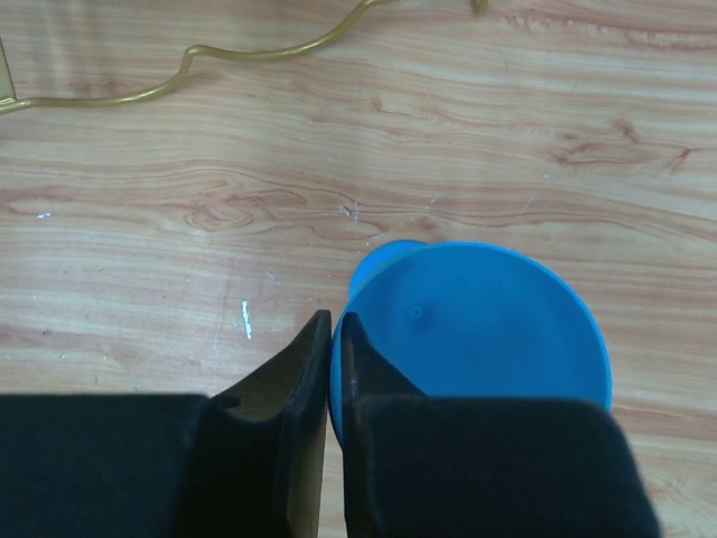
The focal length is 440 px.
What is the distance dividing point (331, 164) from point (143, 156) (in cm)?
12.6

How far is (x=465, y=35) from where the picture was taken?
0.28m

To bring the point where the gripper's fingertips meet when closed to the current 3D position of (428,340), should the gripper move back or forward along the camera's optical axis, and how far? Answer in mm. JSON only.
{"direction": "forward", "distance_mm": 33}

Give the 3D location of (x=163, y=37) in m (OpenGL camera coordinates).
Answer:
(-0.126, 0.150, -0.283)

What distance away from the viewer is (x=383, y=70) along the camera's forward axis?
11.03 inches

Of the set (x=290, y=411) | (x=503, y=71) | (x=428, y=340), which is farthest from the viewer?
(x=503, y=71)

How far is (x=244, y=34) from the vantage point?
0.28 m

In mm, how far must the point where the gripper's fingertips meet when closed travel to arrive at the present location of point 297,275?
146

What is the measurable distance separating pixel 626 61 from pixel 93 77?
0.35m

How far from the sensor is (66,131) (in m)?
0.29

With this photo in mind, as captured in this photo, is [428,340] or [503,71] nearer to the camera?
[428,340]

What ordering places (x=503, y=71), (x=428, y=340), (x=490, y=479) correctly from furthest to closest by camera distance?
(x=503, y=71) > (x=428, y=340) > (x=490, y=479)

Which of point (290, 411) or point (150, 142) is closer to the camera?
point (290, 411)

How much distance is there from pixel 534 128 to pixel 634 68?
0.238ft

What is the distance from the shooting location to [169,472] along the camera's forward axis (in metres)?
0.03

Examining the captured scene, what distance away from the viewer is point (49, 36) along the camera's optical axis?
28.6cm

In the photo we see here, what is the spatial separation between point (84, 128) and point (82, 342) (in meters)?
0.15

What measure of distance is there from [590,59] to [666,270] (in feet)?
0.47

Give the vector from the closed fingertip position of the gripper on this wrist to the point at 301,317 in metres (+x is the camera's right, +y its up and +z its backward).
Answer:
(-0.029, -0.015, -0.144)

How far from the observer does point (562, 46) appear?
0.904 ft

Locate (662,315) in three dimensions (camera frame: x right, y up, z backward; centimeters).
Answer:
(20.3, -3.3, -28.5)

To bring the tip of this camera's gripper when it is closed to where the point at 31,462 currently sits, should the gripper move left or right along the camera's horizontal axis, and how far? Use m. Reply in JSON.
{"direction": "left", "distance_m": 0.016}

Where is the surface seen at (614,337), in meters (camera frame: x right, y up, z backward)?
(0.172, -0.048, -0.287)

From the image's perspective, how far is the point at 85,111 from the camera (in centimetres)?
28.8

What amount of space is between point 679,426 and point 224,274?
322 millimetres

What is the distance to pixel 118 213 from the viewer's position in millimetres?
292

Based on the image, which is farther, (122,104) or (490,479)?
(122,104)
